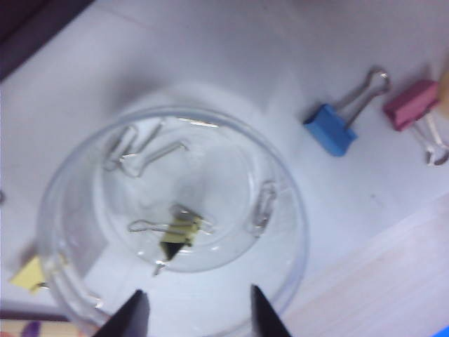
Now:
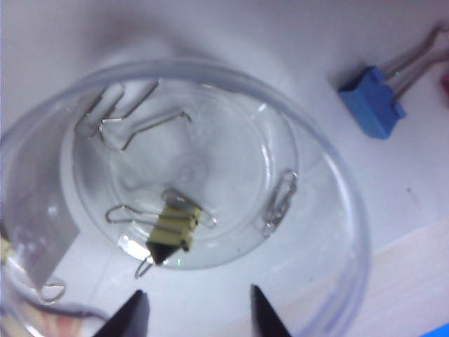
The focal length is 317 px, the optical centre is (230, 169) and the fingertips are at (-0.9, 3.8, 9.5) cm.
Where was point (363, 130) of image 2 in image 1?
[325, 151]
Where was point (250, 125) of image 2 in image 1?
[234, 149]
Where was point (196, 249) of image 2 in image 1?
[200, 252]
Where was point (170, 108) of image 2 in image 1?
[172, 142]
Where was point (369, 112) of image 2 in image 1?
[327, 137]
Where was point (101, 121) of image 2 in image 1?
[121, 156]
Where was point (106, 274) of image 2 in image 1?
[129, 276]
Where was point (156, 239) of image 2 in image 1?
[166, 239]
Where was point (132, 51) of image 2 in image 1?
[141, 104]
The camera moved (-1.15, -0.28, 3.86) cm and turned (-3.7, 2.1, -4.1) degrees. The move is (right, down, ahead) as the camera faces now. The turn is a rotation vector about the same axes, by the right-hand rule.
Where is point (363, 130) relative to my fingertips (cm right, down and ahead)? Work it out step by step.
Match in image 1: (325, 151)
Lens distortion: small
Without the rotation = (325, 151) rotated by (3.7, -2.1, 4.1) degrees = (315, 137)
Shift in x = 315 - 363 = -48 px
Pixels from centre = 315 - 230 = 85 px
Depth = (focal length * move right - pixels from centre * move ahead) / shift = (317 * (-1.15) - 85 * 3.86) / (-48) = (-364.55 - 328.1) / (-48) = -692.65 / (-48) = 14.4 cm
Right of the camera = (x - centre x) * depth / focal length = (363 - 230) * 14.4 / 317 = 6.0 cm
Down from the camera = (y - centre y) * depth / focal length = (130 - 169) * 14.4 / 317 = -1.8 cm
Offset = (right, down, depth) - fingertips = (6.0, -1.8, 14.4) - (-0.9, 3.8, 9.5) = (6.9, -5.6, 4.9) cm
Between the fingers? no
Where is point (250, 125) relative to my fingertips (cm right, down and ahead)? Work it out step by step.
Match in image 1: (234, 149)
Lens distortion: small
Without the rotation = (234, 149) rotated by (3.7, -2.1, 4.1) degrees = (225, 128)
Shift in x = 225 - 250 = -25 px
Pixels from centre = 225 - 230 = -5 px
Depth = (focal length * move right - pixels from centre * move ahead) / shift = (317 * (-1.15) - (-5) * 3.86) / (-25) = (-364.55 - (-19.3)) / (-25) = -345.25 / (-25) = 13.8 cm
Right of the camera = (x - centre x) * depth / focal length = (250 - 230) * 13.8 / 317 = 0.9 cm
Down from the camera = (y - centre y) * depth / focal length = (125 - 169) * 13.8 / 317 = -1.9 cm
Offset = (right, down, depth) - fingertips = (0.9, -1.9, 13.8) - (-0.9, 3.8, 9.5) = (1.8, -5.7, 4.3) cm
Between the fingers? no
